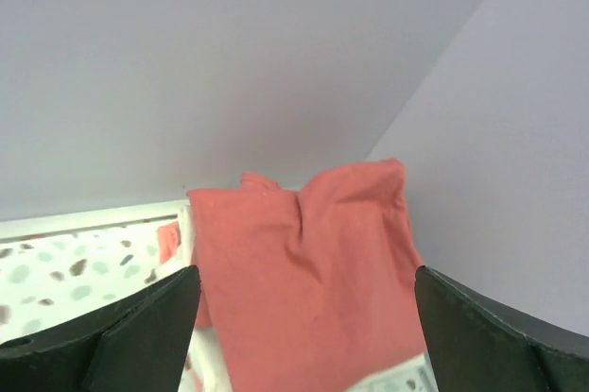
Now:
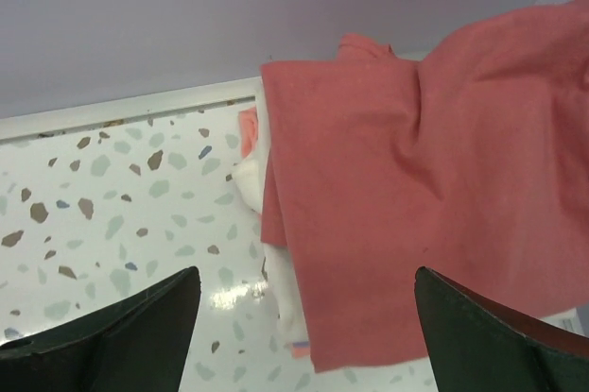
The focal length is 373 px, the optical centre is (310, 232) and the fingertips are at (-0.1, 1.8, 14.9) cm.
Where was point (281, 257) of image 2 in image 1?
[204, 338]
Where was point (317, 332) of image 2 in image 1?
[240, 389]
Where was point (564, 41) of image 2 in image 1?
[380, 181]
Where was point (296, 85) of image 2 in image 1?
[215, 205]
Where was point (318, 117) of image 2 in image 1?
[231, 227]
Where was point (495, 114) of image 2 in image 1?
[349, 224]
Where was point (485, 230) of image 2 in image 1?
[354, 301]
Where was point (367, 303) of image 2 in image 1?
[277, 363]
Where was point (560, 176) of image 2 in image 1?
[394, 262]
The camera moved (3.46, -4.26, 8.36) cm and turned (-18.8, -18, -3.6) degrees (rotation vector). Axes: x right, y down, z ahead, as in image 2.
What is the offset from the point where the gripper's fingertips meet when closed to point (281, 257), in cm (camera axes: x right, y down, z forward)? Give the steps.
Match in image 1: (204, 338)
Lens distortion: small
Corrected for the turn = (204, 338) rotated by (18.8, 18, 3.6) degrees = (324, 208)
Parallax in y = 208 - 257 = -49 px
Pixels from centre = 208 - 232 = -24 px
Depth = (focal length * move down - pixels from centre * move ahead) / parallax = (373 * (-4.26) - (-24) * 8.36) / (-49) = (-1588.98 - (-200.64)) / (-49) = -1388.34 / (-49) = 28.3 cm
Right of the camera = (x - centre x) * depth / focal length = (281 - 310) * 28.3 / 373 = -2.2 cm
Down from the camera = (y - centre y) * depth / focal length = (257 - 232) * 28.3 / 373 = 1.9 cm
From the fingertips = (right, down, depth) - fingertips = (-2.2, 1.9, 28.3) - (-0.1, 1.8, 14.9) = (-2.1, 0.1, 13.4) cm
Between the fingers? no
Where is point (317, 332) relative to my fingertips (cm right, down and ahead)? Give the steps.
Match in image 1: (240, 389)
Lens distortion: small
Corrected for the turn = (240, 389) rotated by (18.8, 18, 3.6) degrees = (355, 256)
Parallax in y = 256 - 332 = -76 px
Pixels from centre = 256 - 232 = 24 px
Depth = (focal length * move down - pixels from centre * move ahead) / parallax = (373 * (-4.26) - 24 * 8.36) / (-76) = (-1588.98 - 200.64) / (-76) = -1789.62 / (-76) = 23.5 cm
Right of the camera = (x - centre x) * depth / focal length = (317 - 310) * 23.5 / 373 = 0.4 cm
Down from the camera = (y - centre y) * depth / focal length = (332 - 232) * 23.5 / 373 = 6.3 cm
From the fingertips = (right, down, depth) - fingertips = (0.4, 6.3, 23.5) - (-0.1, 1.8, 14.9) = (0.5, 4.5, 8.6) cm
Between the fingers? no
